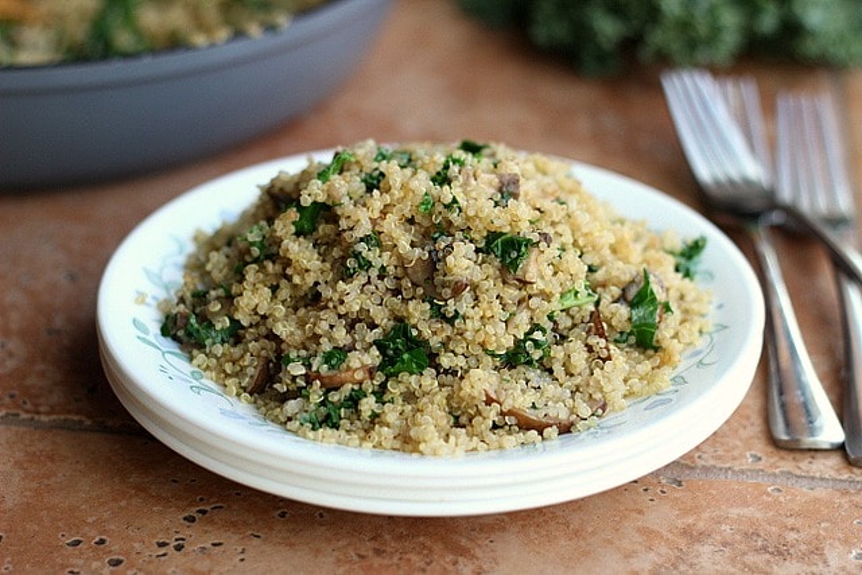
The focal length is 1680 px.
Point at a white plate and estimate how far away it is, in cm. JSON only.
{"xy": [415, 474], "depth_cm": 42.1}
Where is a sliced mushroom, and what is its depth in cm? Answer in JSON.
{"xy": [529, 418], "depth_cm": 45.0}
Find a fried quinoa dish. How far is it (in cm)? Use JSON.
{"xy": [437, 302], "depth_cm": 46.0}
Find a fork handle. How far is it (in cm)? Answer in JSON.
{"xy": [792, 366], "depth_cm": 52.1}
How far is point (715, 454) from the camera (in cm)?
49.7
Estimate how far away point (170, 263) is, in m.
0.521
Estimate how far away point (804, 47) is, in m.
0.775
